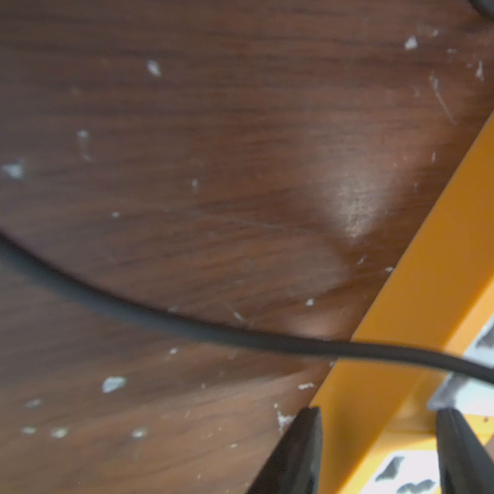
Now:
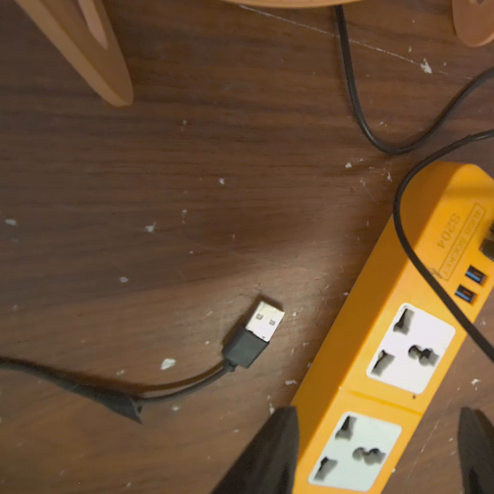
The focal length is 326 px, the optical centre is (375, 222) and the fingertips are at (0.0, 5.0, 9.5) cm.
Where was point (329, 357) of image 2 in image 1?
[367, 366]
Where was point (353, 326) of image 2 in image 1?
[408, 328]
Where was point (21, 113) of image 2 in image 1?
out of view
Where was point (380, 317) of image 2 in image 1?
[462, 324]
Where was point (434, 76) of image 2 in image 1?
out of view
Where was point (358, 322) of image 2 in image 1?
[417, 323]
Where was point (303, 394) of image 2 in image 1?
[325, 397]
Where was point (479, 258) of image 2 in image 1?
out of view
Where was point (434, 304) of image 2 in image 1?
out of view
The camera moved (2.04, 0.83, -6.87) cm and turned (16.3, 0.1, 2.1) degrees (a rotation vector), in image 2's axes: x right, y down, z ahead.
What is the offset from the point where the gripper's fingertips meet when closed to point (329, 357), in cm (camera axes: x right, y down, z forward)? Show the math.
Same point in image 1: (367, 366)
Lens distortion: small
With the camera's turn undone = (367, 366) rotated by (-16.3, -0.1, -2.1) degrees = (373, 497)
Parallax in y = 497 − 357 = 140 px
Pixels from centre = 497 − 222 = 275 px
Depth = (focal length × move down − pixels from centre × move ahead) / parallax = (326 × 0.83 − 275 × (-6.87)) / 140 = (270.58 − (-1889.25)) / 140 = 2159.83 / 140 = 15.4 cm
Right of the camera ≈ -2.1 cm
Down from the camera ≈ 5.9 cm
From the fingertips = (right, down, depth) − fingertips = (-2.1, 5.9, 15.4) − (0.0, 5.0, 9.5) = (-2.1, 0.9, 5.9) cm
Between the fingers? no
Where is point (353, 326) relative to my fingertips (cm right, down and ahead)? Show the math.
Same point in image 1: (408, 328)
Lens distortion: small
With the camera's turn undone = (408, 328) rotated by (-16.3, -0.1, -2.1) degrees = (419, 443)
Parallax in y = 443 − 326 = 117 px
Pixels from centre = 443 − 222 = 221 px
Depth = (focal length × move down − pixels from centre × move ahead) / parallax = (326 × 0.83 − 221 × (-6.87)) / 117 = (270.58 − (-1518.27)) / 117 = 1788.85 / 117 = 15.3 cm
Right of the camera ≈ -1.0 cm
Down from the camera ≈ 4.6 cm
From the fingertips = (right, down, depth) − fingertips = (-1.0, 4.6, 15.3) − (0.0, 5.0, 9.5) = (-1.0, -0.4, 5.8) cm
Between the fingers? no
